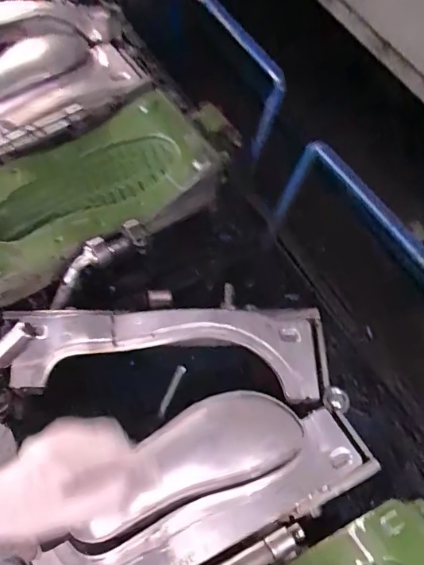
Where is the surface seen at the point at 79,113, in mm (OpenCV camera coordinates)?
(-183, -223, 693)

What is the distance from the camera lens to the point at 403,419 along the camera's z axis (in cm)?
64.9

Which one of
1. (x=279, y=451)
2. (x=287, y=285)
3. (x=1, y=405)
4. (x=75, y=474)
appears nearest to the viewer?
(x=75, y=474)

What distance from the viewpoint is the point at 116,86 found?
0.728 metres

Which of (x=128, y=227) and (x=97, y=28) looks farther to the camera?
(x=97, y=28)

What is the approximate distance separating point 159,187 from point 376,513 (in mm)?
447

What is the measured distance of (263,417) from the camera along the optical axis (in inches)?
18.95

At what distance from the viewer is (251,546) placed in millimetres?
419

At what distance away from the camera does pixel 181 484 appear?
442 millimetres

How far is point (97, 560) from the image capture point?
40.1 cm

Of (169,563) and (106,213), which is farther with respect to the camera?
(106,213)

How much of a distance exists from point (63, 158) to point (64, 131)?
37 millimetres

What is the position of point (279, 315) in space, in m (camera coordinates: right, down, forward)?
(0.076, 0.043, 0.572)

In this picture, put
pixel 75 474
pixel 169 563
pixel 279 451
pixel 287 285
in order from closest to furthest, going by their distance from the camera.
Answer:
1. pixel 75 474
2. pixel 169 563
3. pixel 279 451
4. pixel 287 285

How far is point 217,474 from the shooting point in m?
0.445

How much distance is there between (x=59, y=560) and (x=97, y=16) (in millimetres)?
770

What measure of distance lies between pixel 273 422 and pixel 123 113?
0.476 m

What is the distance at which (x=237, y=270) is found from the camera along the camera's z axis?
76.9 cm

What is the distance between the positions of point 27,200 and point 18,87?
16.3cm

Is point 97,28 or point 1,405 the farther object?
point 97,28

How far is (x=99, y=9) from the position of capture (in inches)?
31.90

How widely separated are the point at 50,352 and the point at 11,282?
10.6cm

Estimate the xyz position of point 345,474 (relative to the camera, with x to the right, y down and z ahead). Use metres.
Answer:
(0.135, 0.196, 0.473)
